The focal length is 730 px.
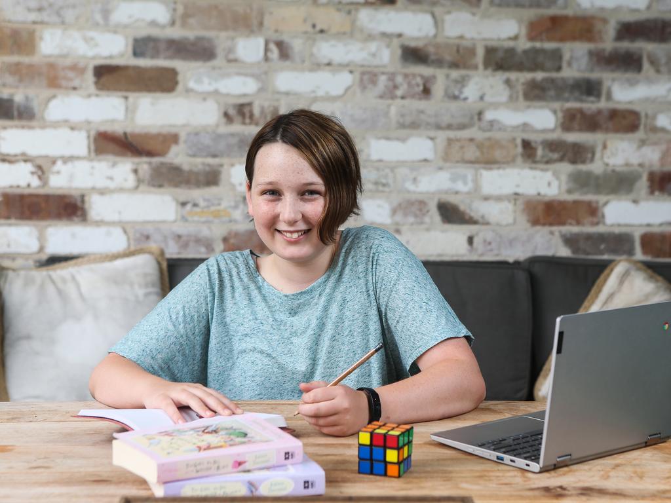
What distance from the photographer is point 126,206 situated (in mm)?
2326

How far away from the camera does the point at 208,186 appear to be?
235 cm

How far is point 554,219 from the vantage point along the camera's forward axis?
2412 mm

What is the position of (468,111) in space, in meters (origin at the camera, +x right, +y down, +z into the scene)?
(0.43, -0.46, 2.38)

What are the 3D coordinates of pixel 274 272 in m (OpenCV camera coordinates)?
(-0.13, 0.04, 1.58)

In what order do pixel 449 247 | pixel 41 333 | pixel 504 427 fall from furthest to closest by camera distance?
pixel 449 247, pixel 41 333, pixel 504 427

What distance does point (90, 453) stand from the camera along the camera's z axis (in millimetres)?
990

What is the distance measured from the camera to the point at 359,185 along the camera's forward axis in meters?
1.55

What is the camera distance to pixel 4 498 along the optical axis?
2.72 feet

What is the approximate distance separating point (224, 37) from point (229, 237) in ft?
2.08

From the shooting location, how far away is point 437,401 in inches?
47.2

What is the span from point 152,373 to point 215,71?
119cm

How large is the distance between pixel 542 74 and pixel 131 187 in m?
1.37

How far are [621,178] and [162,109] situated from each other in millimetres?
1506

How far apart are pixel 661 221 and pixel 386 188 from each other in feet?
3.03

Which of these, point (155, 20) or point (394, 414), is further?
point (155, 20)

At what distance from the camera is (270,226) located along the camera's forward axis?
1449 millimetres

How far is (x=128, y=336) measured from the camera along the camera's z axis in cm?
145

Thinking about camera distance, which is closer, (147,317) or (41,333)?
(147,317)

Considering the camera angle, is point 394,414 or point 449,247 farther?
point 449,247

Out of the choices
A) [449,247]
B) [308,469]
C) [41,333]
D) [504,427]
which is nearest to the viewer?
[308,469]

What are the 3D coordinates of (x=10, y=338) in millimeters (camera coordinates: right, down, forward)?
(-897, 241, 2020)

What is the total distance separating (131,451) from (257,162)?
0.75 m
